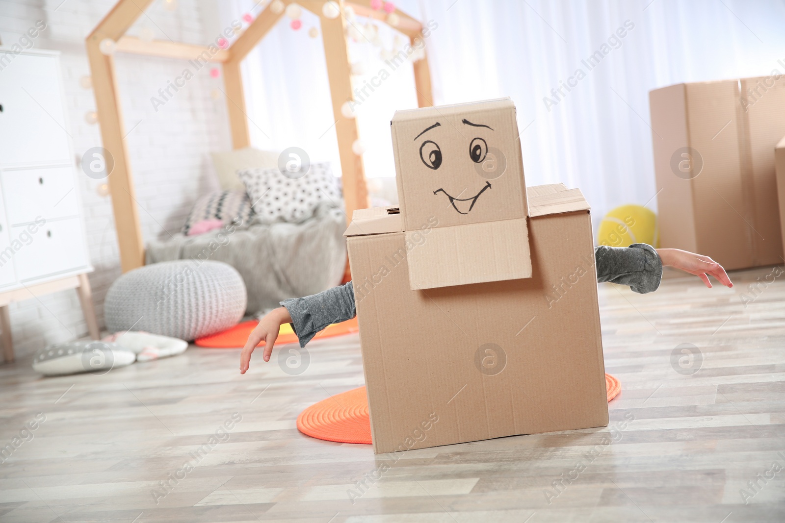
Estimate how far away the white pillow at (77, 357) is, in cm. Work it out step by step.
Edges: (32, 365), (133, 352)
Physical span ≈ 37.2 cm
Apparent span = √((133 − 32)² + (365 − 352)²) = 102 px
Focal length ≈ 720 px
Distance = focal length × physical span / apparent span = 720 × 37.2 / 102 = 262.6 cm
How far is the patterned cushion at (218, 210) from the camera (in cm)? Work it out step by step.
Edges: (184, 226), (253, 212)
Physical span ≈ 36.6 cm
Apparent span = √((253 − 184)² + (226 − 212)²) = 70 px
Distance = focal length × physical span / apparent span = 720 × 36.6 / 70 = 376.5 cm
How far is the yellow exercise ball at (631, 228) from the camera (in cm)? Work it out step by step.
Edges: (598, 228), (657, 228)
Physical span ≈ 28.1 cm
Apparent span = 657 − 598 = 59 px
Distance = focal length × physical span / apparent span = 720 × 28.1 / 59 = 342.9 cm
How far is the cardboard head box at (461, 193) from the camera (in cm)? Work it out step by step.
Edges: (449, 104), (471, 284)
Physical span ≈ 33.5 cm
Apparent span = √((471 − 449)² + (284 − 104)²) = 181 px
Distance = focal length × physical span / apparent span = 720 × 33.5 / 181 = 133.3 cm
